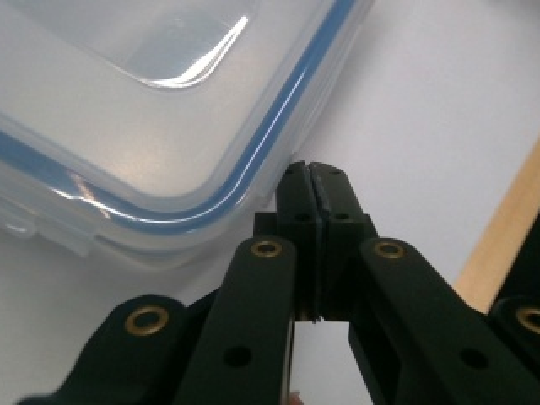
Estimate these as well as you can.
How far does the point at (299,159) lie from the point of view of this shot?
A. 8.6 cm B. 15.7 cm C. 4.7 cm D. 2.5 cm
B
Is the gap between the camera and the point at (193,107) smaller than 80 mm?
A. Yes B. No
B
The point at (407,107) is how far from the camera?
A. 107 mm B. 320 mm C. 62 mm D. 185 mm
D
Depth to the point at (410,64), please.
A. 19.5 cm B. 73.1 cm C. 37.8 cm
A
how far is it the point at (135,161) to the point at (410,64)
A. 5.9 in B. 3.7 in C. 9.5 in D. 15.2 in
A
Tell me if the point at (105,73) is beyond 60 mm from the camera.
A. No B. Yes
B
